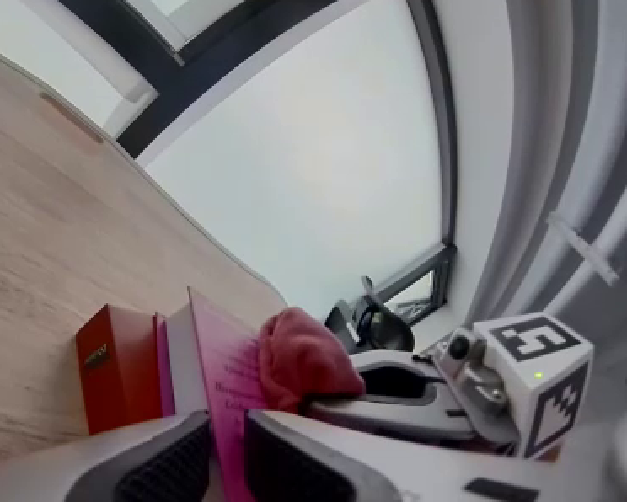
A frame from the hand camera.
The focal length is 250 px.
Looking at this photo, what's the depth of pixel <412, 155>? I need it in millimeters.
Roughly 1235mm.

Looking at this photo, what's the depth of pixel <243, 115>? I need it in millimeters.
Roughly 768mm.

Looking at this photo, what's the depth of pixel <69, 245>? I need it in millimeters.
Roughly 129mm.

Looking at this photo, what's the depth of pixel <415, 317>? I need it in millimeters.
Roughly 2294mm.

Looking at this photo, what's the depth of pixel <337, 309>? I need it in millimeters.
Roughly 1081mm.

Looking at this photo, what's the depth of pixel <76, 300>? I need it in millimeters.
Roughly 109mm.

